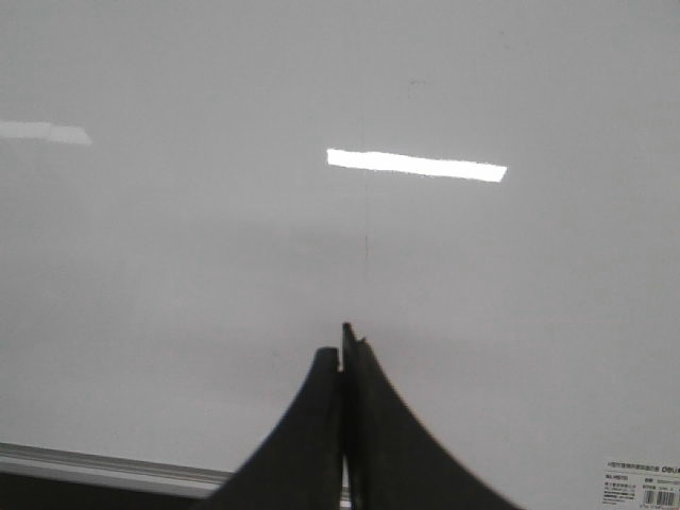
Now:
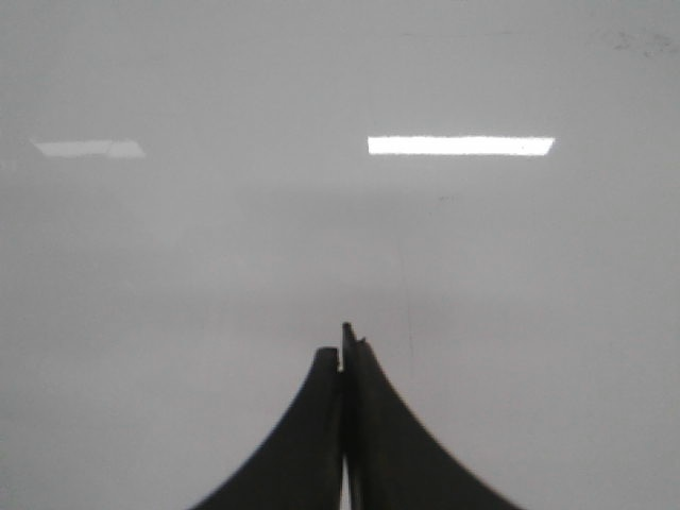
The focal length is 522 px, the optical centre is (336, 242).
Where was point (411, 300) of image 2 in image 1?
[370, 193]
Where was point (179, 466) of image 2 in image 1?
[89, 375]
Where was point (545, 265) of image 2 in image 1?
[514, 162]
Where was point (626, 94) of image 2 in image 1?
out of view
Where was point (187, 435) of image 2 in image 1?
[102, 337]
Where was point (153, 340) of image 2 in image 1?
[72, 224]
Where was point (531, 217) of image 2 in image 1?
[504, 109]
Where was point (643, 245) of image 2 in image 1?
[615, 147]
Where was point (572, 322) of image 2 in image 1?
[536, 226]
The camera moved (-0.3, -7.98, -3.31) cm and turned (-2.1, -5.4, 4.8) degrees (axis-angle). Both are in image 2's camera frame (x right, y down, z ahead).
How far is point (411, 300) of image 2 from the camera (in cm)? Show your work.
Same point in image 1: (370, 193)
Lens distortion: small
Without the rotation = (370, 193) rotated by (2.1, 5.4, -4.8) degrees = (415, 168)
Disparity in y = 168 - 300 = -132 px
Pixels from centre = 168 - 242 = -74 px
Depth = (focal length * move down - pixels from centre * move ahead) / disparity = (522 * (-7.98) - (-74) * (-3.31)) / (-132) = (-4165.56 - 244.94) / (-132) = -4410.5 / (-132) = 33.4 cm
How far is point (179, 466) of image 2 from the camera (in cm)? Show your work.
Same point in image 1: (89, 375)
Lens distortion: small
Without the rotation = (89, 375) rotated by (2.1, 5.4, -4.8) degrees = (159, 367)
Disparity in y = 367 - 466 = -99 px
Pixels from centre = 367 - 242 = 125 px
Depth = (focal length * move down - pixels from centre * move ahead) / disparity = (522 * (-7.98) - 125 * (-3.31)) / (-99) = (-4165.56 - (-413.75)) / (-99) = -3751.81 / (-99) = 37.9 cm
